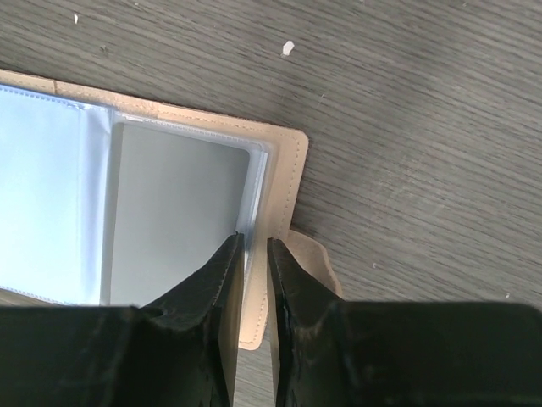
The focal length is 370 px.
Q1. Pixel [251, 378] and pixel [325, 128]: which is further from the camera? Answer in a sentence.
A1. The more distant is pixel [251, 378].

Q2. what is distance between pixel [244, 392] and pixel [89, 275]
(Unit: mm) Tell me briefly.
A2. Around 97mm.

Q3. please estimate depth for pixel [244, 392]
(Unit: mm) Tell me briefly.
A3. 186mm.

Q4. Based on this photo, what's the distance between pixel [518, 243] and pixel [6, 331]? (Unit: mm) Tell me briefly.
A4. approx 168mm

Q5. Pixel [89, 275] and pixel [6, 331]: which of them is farther from the lens? Answer in a sentence.
A5. Pixel [89, 275] is the farther one.

Q6. camera to pixel [132, 63] distance pls
(Unit: mm) Answer in a sentence.
A6. The depth is 138mm.

